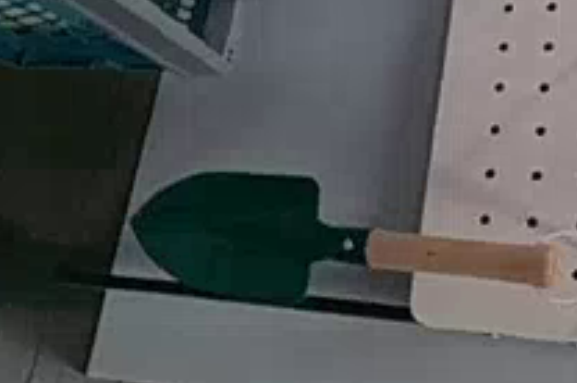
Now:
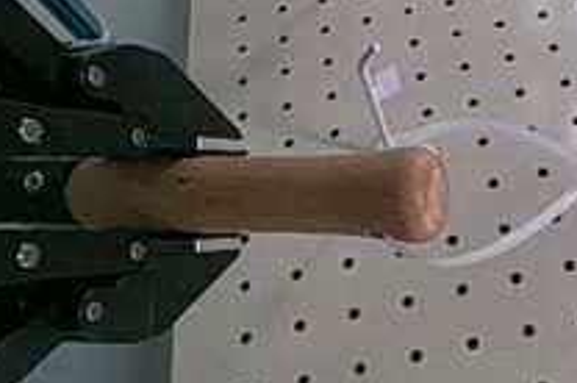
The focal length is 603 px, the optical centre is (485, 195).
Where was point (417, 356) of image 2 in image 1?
out of view
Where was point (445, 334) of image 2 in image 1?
out of view
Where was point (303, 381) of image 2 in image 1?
[536, 176]
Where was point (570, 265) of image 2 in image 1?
out of view
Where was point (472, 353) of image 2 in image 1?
out of view
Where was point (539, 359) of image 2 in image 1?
out of view
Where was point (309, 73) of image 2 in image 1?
out of view
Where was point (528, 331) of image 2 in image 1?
out of view
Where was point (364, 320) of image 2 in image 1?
out of view
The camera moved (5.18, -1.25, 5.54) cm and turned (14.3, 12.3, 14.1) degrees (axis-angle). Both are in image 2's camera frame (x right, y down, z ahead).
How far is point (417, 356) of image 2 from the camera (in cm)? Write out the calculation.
Same point in image 1: out of view, so can't triangulate
Depth by eye: about 30.2 cm
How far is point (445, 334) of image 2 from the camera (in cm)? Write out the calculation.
Same point in image 1: out of view, so can't triangulate
Depth by eye: about 30.5 cm
